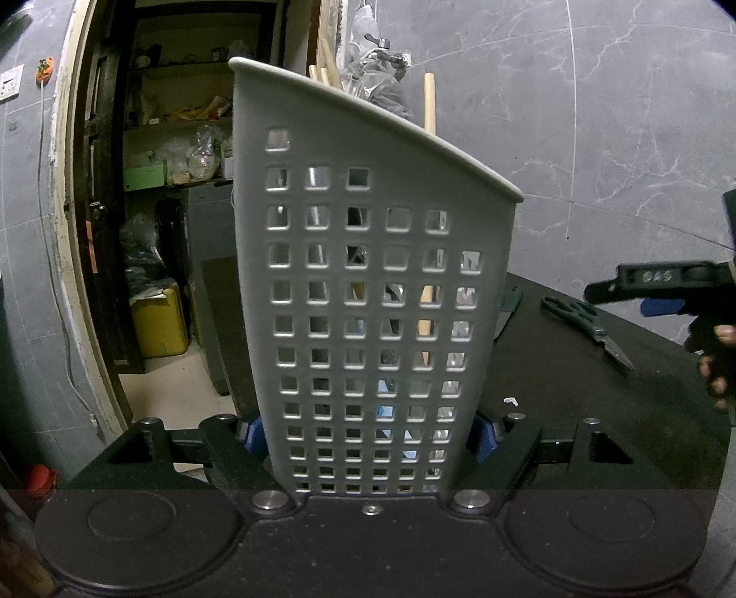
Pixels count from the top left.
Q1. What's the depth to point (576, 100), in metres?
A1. 0.386 m.

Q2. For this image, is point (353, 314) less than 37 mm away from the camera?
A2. No.

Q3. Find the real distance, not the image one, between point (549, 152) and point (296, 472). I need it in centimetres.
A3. 57.0 cm.

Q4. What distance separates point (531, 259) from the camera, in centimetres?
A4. 54.4 cm.

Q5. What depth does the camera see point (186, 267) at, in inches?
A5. 52.3 in.

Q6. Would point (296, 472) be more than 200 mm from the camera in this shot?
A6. No.

